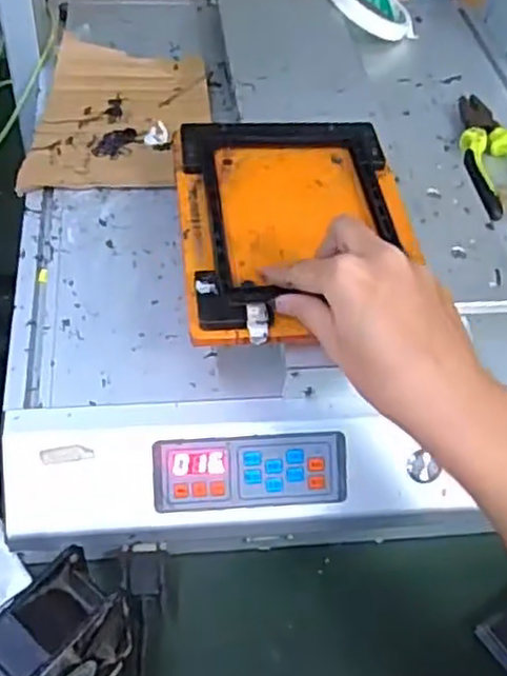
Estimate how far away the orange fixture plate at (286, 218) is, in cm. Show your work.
Edge pixels: (181, 243), (418, 243)
Actual span ≈ 15.6 cm
Span in the image = 418 - 181 = 237 px
Focal length ≈ 710 px
Distance from the camera = focal length * actual span / span in the image = 710 * 15.6 / 237 = 46.7 cm
